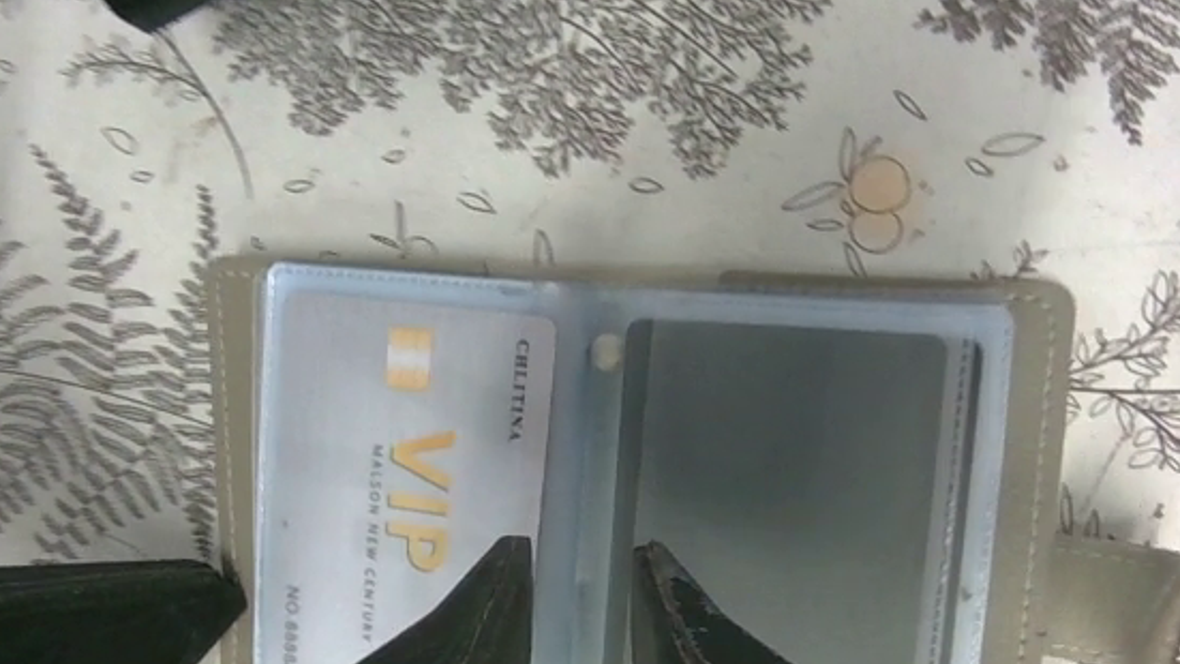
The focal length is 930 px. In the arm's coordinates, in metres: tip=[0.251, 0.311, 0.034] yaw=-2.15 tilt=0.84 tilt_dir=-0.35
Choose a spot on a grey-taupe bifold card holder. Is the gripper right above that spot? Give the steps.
Grey-taupe bifold card holder: at (793, 427)
Where the gripper would land: (614, 539)
Gap right in the image ≈ 0.033 m
Gap up in the image ≈ 0.021 m
Image right, in the arm's axes = (cos(yaw), sin(yaw)) = (cos(-2.15), sin(-2.15)) = (-0.547, -0.837)
Image up, in the arm's axes = (-sin(yaw), cos(yaw)) = (0.837, -0.547)
Move = gap right · image right + gap up · image up = 0.033 · (-0.547, -0.837) + 0.021 · (0.837, -0.547) = (0.000, -0.039) m
Target = tip + move = (0.251, 0.311) + (0.000, -0.039) = (0.251, 0.272) m
Length of the move = √(0.000² + (-0.039)²) = 0.039 m
Lined up (within 0.02 m)? 0.039 ≥ 0.02, so no
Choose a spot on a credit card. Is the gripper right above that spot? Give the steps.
Credit card: at (407, 429)
Where the gripper would land: (614, 539)
Gap right in the image ≈ -0.040 m
Gap up in the image ≈ 0.021 m
Image right, in the arm's axes = (cos(yaw), sin(yaw)) = (cos(-2.15), sin(-2.15)) = (-0.547, -0.837)
Image up, in the arm's axes = (-sin(yaw), cos(yaw)) = (0.837, -0.547)
Move = gap right · image right + gap up · image up = -0.040 · (-0.547, -0.837) + 0.021 · (0.837, -0.547) = (0.039, 0.022) m
Target = tip + move = (0.251, 0.311) + (0.039, 0.022) = (0.290, 0.333) m
Length of the move = √(0.039² + 0.022²) = 0.045 m
Lined up (within 0.02 m)? 0.045 ≥ 0.02, so no
